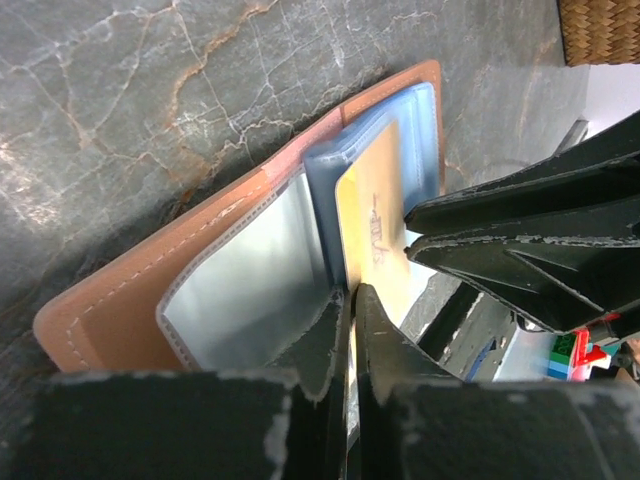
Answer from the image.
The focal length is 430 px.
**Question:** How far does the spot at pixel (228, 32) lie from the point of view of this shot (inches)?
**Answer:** 4.1 in

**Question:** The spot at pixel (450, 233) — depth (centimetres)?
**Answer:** 15.8 cm

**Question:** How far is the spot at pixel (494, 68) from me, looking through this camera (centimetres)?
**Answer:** 25.3 cm

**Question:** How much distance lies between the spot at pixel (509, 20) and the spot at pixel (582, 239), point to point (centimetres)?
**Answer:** 18.6 cm

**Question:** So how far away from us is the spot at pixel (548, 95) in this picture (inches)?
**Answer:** 14.9 in

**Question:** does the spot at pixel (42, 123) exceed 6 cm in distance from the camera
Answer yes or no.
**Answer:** Yes

